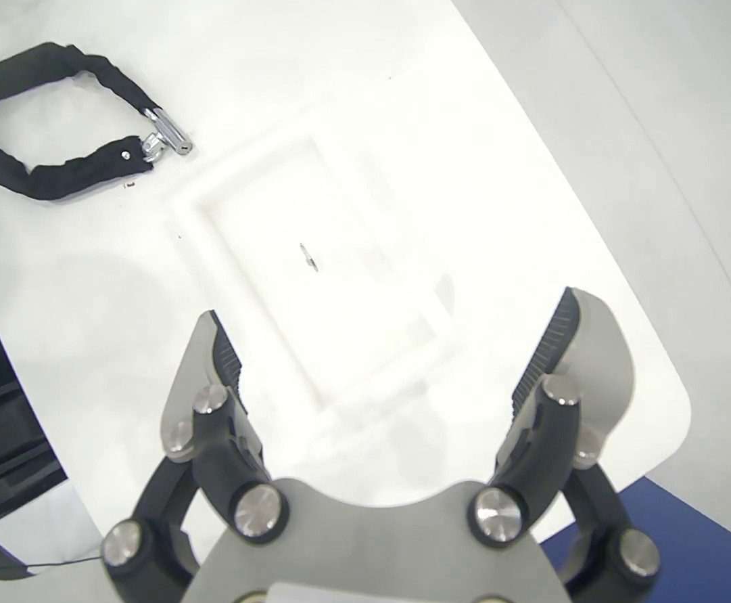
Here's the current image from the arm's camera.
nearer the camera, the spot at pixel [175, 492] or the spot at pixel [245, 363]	the spot at pixel [175, 492]
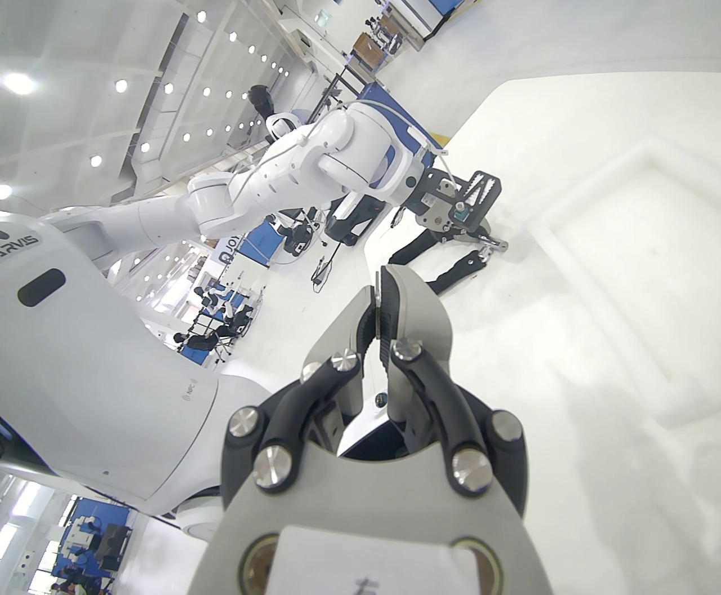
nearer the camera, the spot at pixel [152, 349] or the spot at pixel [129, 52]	the spot at pixel [152, 349]
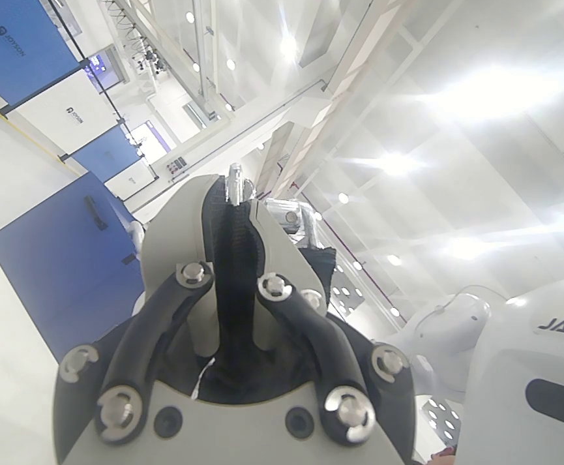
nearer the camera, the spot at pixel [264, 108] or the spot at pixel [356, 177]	the spot at pixel [264, 108]
